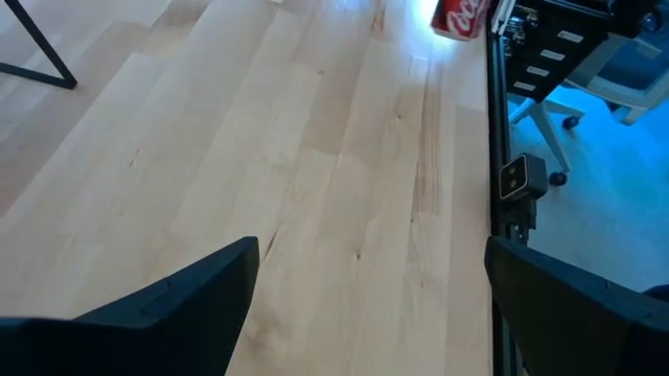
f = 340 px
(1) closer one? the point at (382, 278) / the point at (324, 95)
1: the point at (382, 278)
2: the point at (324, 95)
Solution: 1
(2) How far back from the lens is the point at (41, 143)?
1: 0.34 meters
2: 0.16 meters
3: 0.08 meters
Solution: 1
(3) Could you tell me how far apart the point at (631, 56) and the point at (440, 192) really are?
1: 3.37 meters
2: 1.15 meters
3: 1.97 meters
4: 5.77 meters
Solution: 2
